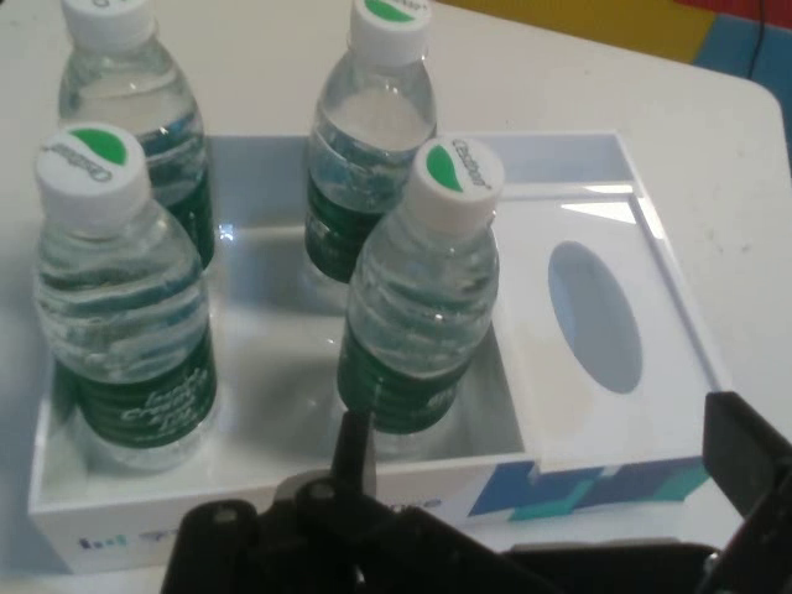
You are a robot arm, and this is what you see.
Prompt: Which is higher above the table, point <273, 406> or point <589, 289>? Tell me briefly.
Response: It's point <589, 289>.

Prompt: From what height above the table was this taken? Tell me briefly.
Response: It's 36 cm up.

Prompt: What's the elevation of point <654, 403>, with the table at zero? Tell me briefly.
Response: It's 7 cm up.

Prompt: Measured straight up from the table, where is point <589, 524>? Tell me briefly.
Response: It's 0 cm up.

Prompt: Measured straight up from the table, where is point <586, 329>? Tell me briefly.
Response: Its height is 7 cm.

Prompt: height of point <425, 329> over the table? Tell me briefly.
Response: It's 13 cm up.

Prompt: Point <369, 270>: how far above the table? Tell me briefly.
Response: Its height is 13 cm.

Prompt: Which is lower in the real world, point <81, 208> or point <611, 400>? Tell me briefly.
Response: It's point <611, 400>.

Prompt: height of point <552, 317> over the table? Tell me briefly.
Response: Its height is 7 cm.

